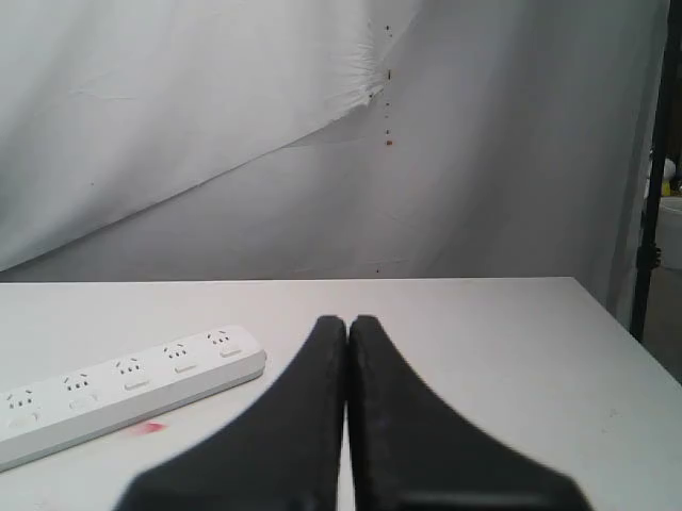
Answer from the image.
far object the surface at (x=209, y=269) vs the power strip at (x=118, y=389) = The surface at (x=209, y=269)
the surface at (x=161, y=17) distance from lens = 83.8 cm
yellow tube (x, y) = Not in this picture
